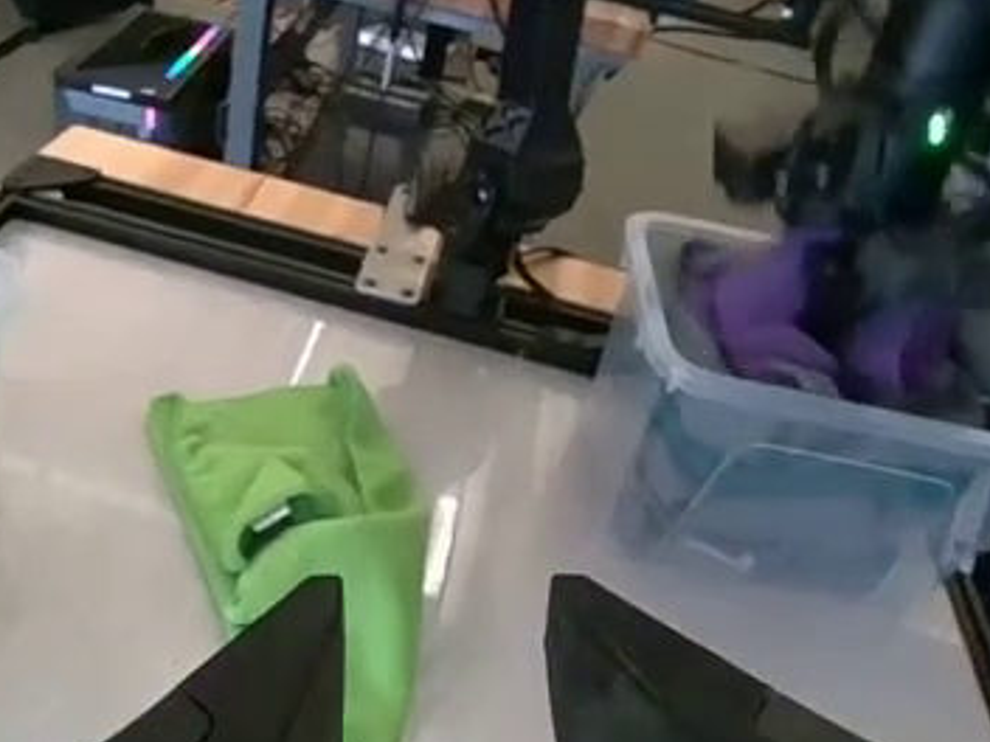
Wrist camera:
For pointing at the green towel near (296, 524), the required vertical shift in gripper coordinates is down.
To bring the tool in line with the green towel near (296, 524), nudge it left.
